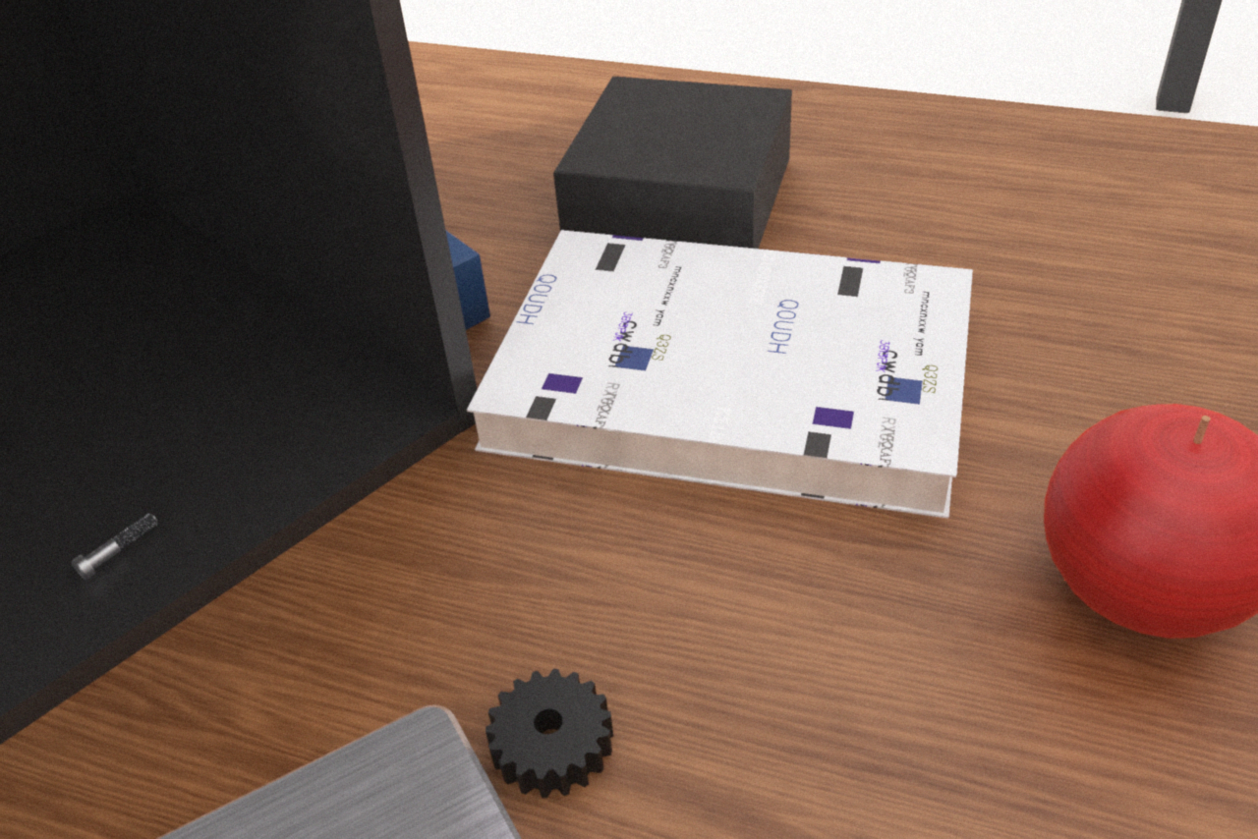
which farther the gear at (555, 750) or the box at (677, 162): The box
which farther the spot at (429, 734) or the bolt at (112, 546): The bolt at (112, 546)
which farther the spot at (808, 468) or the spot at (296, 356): The spot at (296, 356)
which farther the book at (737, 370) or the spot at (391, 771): The book at (737, 370)
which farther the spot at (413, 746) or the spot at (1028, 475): The spot at (1028, 475)
